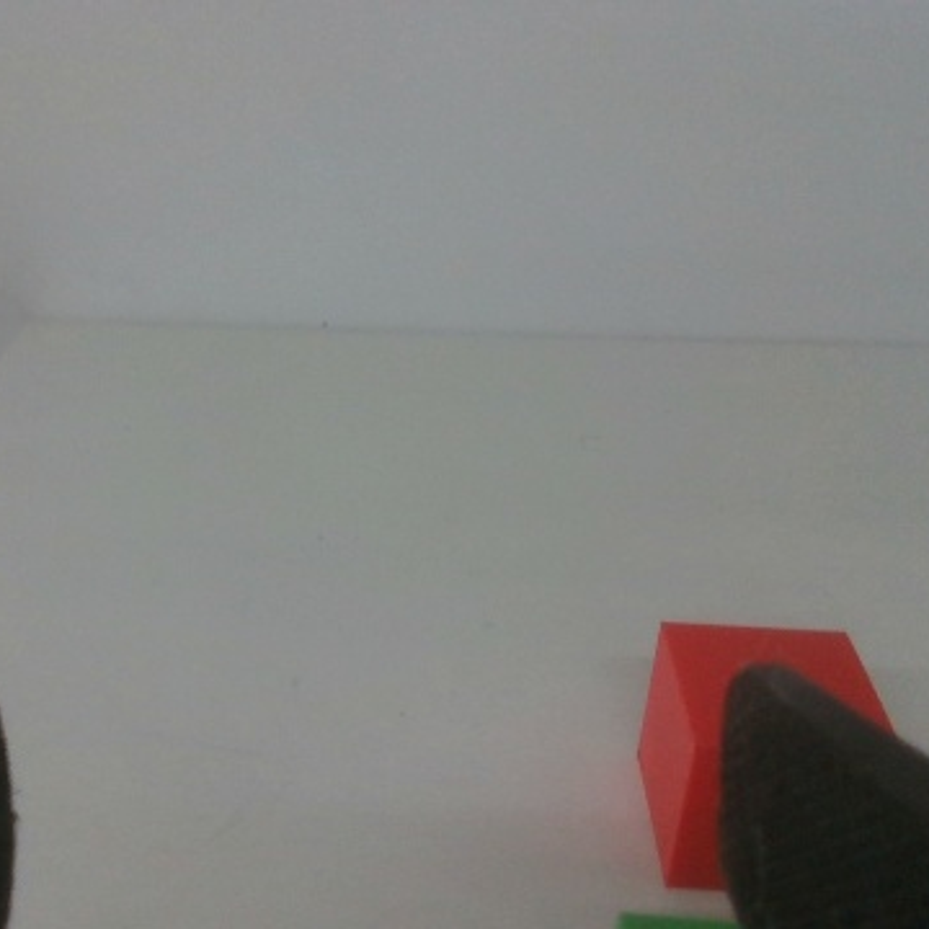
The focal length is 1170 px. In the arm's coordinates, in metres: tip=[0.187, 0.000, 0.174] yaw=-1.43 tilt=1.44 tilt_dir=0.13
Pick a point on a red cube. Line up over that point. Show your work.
Red cube: at (692, 736)
Spot straight below the gripper: below the picture
Offset right in the picture ≈ 0.092 m
Offset up in the picture ≈ 0.144 m
Picture right, in the arm's axes = (cos(yaw), sin(yaw)) = (cos(-1.43), sin(-1.43)) = (0.140, -0.990)
Picture up, in the arm's axes = (-sin(yaw), cos(yaw)) = (0.990, 0.140)
Move = offset right · picture right + offset up · picture up = 0.092 · (0.140, -0.990) + 0.144 · (0.990, 0.140) = (0.155, -0.071) m
New position = tip + move = (0.187, 0.000) + (0.155, -0.071) = (0.342, -0.071) m
Distance to move = √(0.155² + (-0.071)²) = 0.170 m
Already lined up (within 0.02 m)? 0.170 ≥ 0.02, so no
